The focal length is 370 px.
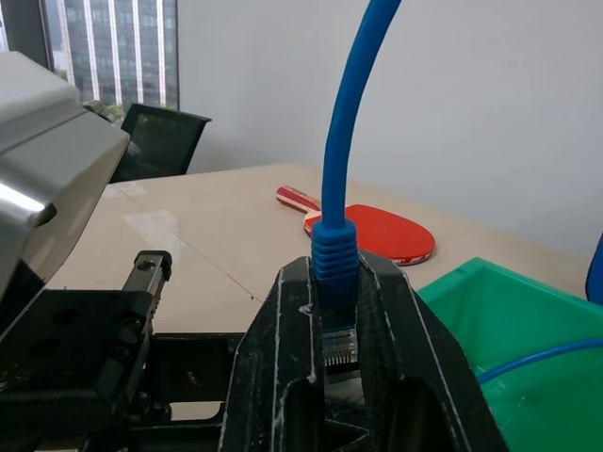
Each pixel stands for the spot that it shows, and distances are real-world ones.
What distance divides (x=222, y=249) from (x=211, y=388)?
1.001ft

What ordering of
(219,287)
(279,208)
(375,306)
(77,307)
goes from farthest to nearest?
1. (279,208)
2. (219,287)
3. (77,307)
4. (375,306)

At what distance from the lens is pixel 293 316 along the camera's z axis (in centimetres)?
6.7

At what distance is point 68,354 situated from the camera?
0.094 m

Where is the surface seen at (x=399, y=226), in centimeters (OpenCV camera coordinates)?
(14.5, 0.2, 52.2)

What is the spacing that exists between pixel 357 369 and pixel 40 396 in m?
0.075

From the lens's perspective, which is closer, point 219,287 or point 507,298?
point 507,298

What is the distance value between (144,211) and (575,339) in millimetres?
497

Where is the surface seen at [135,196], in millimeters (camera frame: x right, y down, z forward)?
(-253, -45, 577)

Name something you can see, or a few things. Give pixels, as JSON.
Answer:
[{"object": "blue cable", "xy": [337, 248]}]

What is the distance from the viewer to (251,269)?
0.399 meters

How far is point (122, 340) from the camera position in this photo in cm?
10.1

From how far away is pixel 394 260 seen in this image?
16.95 inches

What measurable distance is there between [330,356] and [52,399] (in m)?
0.066

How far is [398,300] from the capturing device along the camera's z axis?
7.0 centimetres

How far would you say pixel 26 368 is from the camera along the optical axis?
90mm

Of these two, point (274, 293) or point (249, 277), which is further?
point (249, 277)

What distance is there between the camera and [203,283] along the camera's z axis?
364 millimetres
